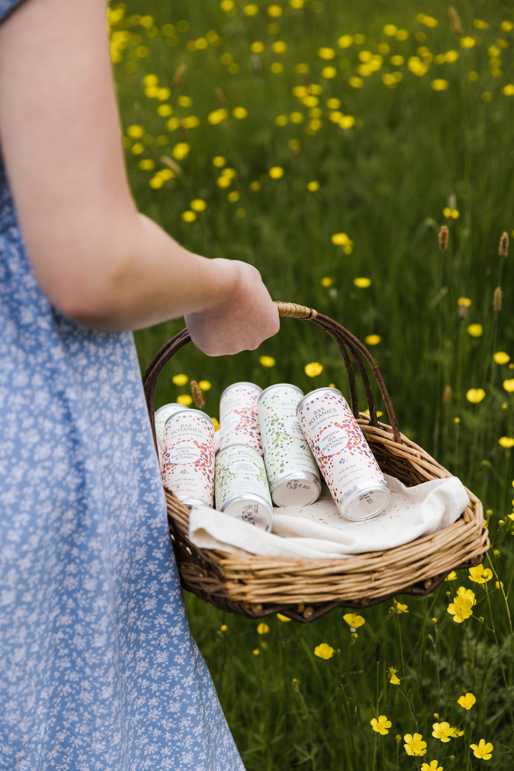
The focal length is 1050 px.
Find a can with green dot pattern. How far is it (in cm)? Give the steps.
Location: (286, 448)
Edges: (274, 386), (299, 505)
Apparent size = √((299 - 274)² + (505 - 386)²) = 122 px
Actual size ≈ 12.7 cm
Depth = focal length × actual size / apparent size = 1050 × 12.7 / 122 = 109.3 cm
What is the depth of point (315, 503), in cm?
109.7
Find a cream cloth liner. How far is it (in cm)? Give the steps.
Location: (332, 528)
Edges: (193, 542), (469, 503)
Apparent size = √((469 - 193)² + (542 - 503)²) = 279 px
Actual size ≈ 26.0 cm
Depth = focal length × actual size / apparent size = 1050 × 26.0 / 279 = 97.8 cm
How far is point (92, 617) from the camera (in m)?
0.898
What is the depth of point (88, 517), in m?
0.871
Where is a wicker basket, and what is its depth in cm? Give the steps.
Location: (328, 575)
Edges: (173, 547), (476, 499)
Apparent size = √((476 - 173)² + (547 - 499)²) = 307 px
Actual size ≈ 27.3 cm
Depth = focal length × actual size / apparent size = 1050 × 27.3 / 307 = 93.4 cm
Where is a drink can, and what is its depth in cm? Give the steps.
Location: (343, 454)
Edges: (314, 391), (372, 516)
Apparent size = √((372 - 314)² + (516 - 391)²) = 138 px
Actual size ≈ 13.8 cm
Depth = focal length × actual size / apparent size = 1050 × 13.8 / 138 = 105.0 cm
